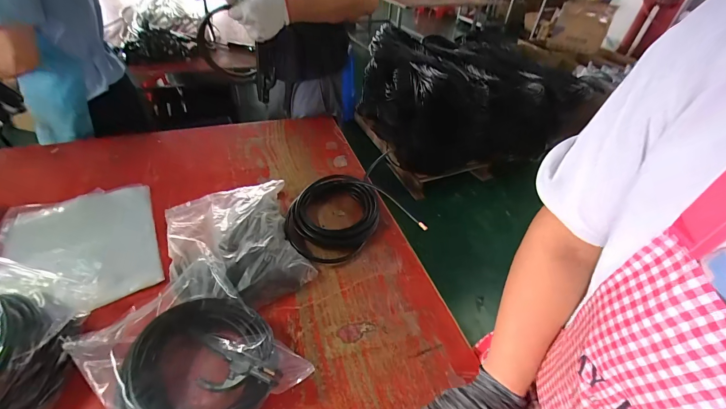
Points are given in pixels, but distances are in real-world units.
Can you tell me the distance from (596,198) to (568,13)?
8.165 feet

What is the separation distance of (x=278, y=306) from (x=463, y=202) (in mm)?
1503

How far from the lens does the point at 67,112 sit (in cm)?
95.2

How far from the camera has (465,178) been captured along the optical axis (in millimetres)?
1878

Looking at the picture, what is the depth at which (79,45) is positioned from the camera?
2.968ft

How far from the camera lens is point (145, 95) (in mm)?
2326

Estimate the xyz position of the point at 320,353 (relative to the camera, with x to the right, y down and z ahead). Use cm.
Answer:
(-7.6, 26.4, 55.6)

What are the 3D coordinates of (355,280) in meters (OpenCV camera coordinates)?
(-0.017, 0.160, 0.668)

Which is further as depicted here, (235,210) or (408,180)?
(408,180)

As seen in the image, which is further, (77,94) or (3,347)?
(77,94)

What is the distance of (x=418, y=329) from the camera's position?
0.600m

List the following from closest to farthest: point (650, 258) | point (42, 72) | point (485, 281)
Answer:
1. point (650, 258)
2. point (42, 72)
3. point (485, 281)

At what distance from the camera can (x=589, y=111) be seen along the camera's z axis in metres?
2.003

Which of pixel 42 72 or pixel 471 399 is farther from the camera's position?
pixel 42 72

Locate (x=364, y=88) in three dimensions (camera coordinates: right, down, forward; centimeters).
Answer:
(0.8, -77.7, 213.2)

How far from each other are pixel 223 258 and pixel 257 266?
0.224ft

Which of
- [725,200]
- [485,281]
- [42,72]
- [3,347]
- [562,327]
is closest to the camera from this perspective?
[725,200]

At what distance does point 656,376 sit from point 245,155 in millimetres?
989

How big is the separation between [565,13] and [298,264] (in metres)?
2.458

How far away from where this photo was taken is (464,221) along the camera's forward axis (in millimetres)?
1815

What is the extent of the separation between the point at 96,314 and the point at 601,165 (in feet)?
2.613

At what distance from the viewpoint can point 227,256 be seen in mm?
614

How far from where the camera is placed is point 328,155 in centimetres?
100.7
